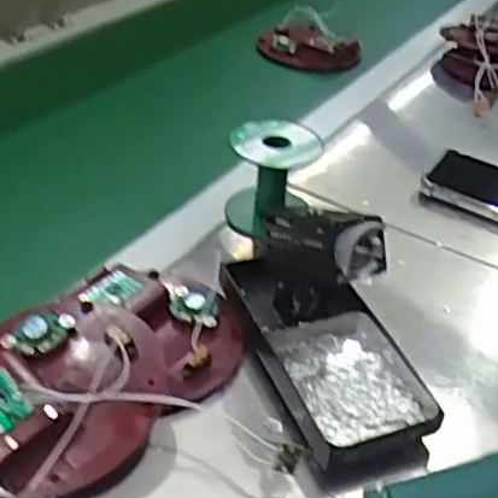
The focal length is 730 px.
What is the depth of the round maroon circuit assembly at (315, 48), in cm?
85.3
